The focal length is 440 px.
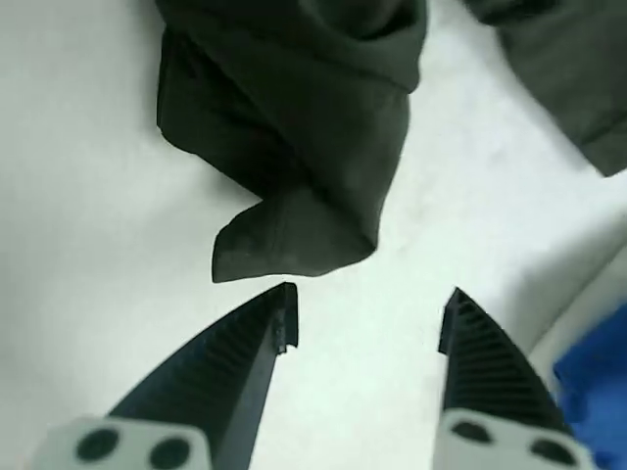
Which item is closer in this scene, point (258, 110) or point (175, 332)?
point (258, 110)

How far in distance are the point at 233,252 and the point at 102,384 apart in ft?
0.28

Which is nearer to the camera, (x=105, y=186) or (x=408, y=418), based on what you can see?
(x=105, y=186)

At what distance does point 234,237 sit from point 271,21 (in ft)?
0.21

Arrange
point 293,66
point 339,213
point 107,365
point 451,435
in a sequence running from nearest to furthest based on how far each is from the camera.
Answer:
point 451,435
point 293,66
point 339,213
point 107,365

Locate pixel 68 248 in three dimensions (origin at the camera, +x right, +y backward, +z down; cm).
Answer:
(-9.0, -15.7, 0.5)

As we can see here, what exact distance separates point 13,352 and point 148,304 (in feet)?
0.17

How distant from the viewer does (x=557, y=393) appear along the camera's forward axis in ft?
0.58

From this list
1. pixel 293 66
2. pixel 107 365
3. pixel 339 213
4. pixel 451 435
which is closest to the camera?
pixel 451 435

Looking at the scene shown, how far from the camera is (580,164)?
176 millimetres

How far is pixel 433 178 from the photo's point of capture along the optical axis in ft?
0.56

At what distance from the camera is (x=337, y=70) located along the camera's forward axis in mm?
110

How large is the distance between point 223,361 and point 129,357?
0.09 meters

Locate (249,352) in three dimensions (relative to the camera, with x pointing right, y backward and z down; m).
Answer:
(-0.017, -0.100, 0.026)

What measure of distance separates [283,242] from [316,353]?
65mm

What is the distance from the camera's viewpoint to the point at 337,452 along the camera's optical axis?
0.644ft

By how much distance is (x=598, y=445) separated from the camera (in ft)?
0.51

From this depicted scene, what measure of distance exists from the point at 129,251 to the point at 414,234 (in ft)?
0.35

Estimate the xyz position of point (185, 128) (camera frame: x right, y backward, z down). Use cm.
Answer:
(-4.6, -14.8, -3.6)

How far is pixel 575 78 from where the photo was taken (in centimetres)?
15.7

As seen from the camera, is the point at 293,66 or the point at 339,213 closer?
the point at 293,66

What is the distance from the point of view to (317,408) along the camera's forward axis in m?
0.19

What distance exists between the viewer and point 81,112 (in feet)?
0.48
